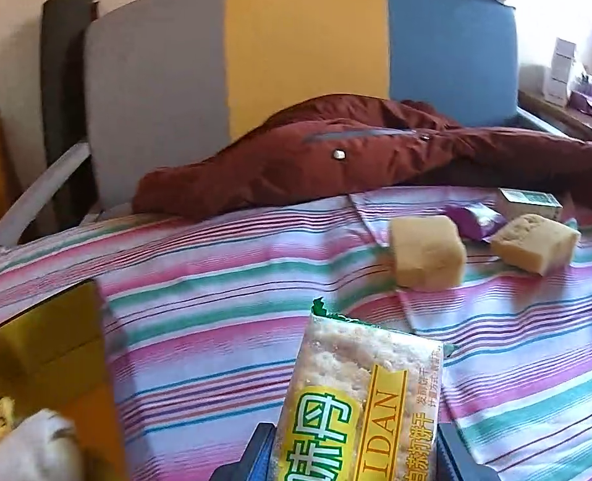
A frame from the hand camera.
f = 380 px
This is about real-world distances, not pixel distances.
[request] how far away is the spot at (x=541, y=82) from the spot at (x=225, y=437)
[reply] My estimate is 1476 millimeters.
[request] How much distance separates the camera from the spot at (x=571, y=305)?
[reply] It's roughly 262 millimeters from the lens.
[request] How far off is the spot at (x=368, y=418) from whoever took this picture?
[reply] About 98 millimeters.
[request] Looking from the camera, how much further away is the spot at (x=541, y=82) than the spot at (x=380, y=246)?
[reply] 778 millimeters, approximately.
